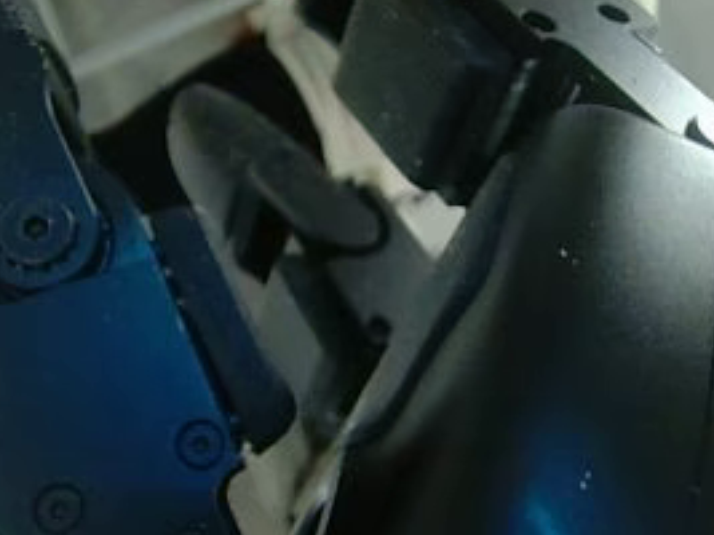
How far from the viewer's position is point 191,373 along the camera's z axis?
7.4 cm

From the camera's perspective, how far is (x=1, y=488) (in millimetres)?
70

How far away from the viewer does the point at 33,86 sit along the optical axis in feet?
0.26

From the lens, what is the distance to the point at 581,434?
0.203ft

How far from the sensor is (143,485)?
71 millimetres

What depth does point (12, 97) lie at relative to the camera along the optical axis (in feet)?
0.26
